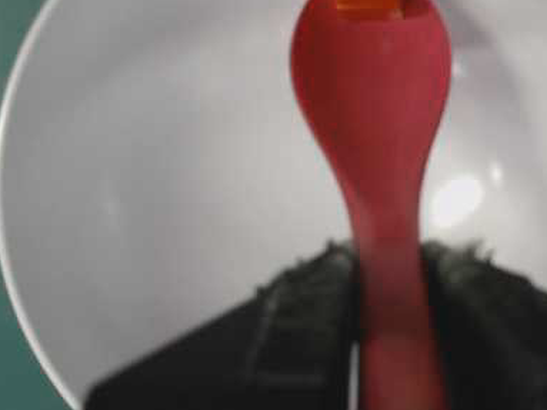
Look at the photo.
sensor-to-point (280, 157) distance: 256 millimeters
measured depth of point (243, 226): 258 millimeters
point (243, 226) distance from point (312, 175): 24 millimeters
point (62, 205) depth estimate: 230 millimeters
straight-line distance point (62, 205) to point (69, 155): 12 millimeters
